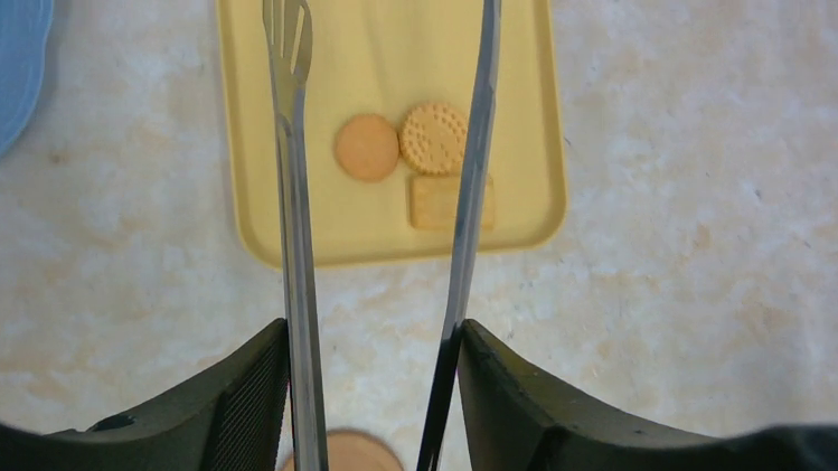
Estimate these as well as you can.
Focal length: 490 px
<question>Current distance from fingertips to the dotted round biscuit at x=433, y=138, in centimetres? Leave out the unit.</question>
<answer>20.1</answer>
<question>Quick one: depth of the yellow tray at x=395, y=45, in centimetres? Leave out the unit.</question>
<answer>32.5</answer>
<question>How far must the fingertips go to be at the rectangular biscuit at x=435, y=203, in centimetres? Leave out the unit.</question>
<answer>18.6</answer>
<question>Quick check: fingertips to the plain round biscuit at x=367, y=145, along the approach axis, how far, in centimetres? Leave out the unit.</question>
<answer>18.3</answer>
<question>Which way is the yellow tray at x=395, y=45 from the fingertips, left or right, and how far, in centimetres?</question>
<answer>1.4 to the right</answer>
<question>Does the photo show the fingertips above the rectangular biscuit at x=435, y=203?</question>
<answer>no</answer>
